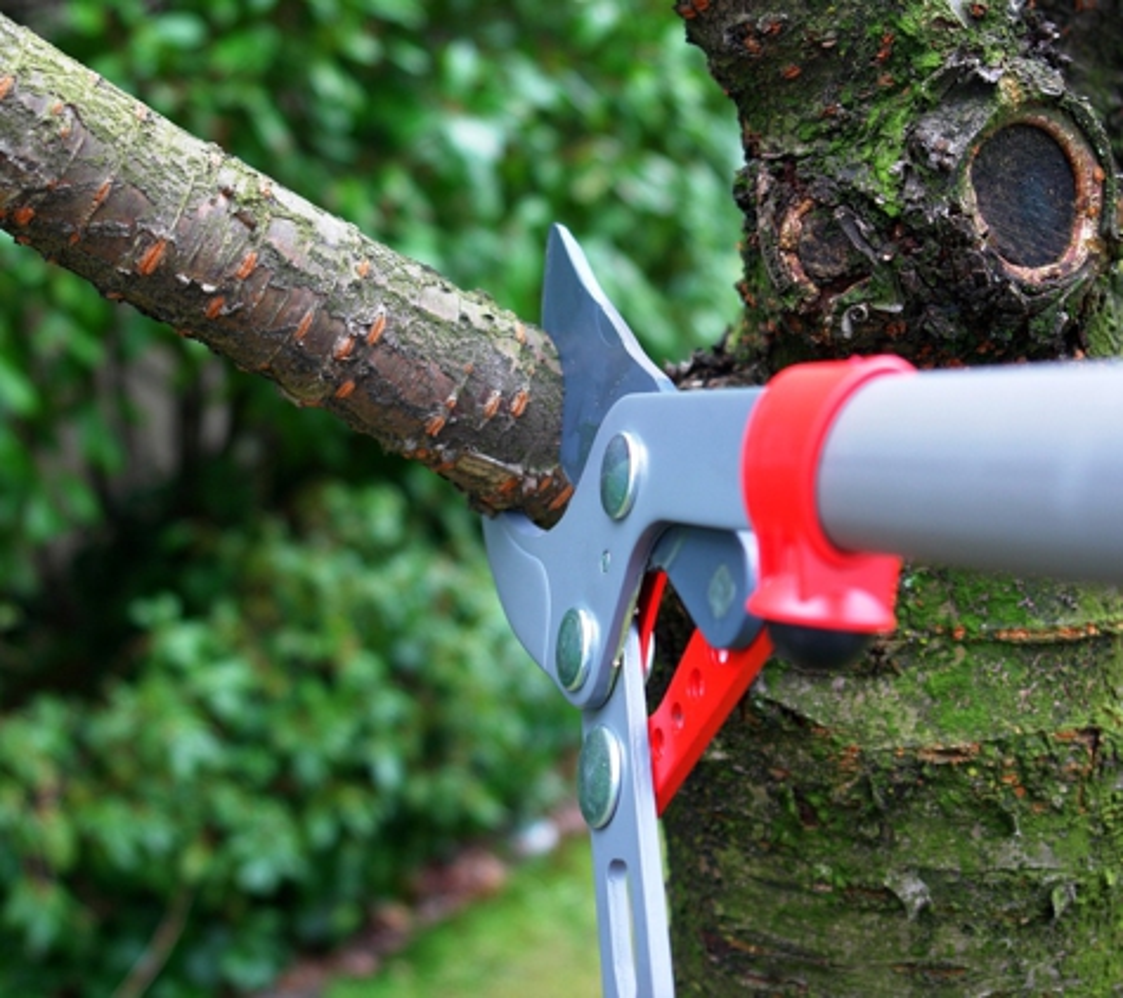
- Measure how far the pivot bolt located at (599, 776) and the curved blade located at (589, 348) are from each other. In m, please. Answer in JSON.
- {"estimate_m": 0.086}
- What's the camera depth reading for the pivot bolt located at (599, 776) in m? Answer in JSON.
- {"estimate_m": 0.343}
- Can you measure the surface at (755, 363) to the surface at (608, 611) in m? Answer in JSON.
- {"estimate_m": 0.080}
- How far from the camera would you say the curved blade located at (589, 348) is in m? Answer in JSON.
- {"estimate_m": 0.374}
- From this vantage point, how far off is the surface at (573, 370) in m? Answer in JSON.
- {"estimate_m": 0.380}
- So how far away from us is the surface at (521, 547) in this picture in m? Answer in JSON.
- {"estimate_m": 0.381}
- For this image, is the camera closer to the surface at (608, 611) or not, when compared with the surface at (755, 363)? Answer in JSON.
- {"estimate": true}
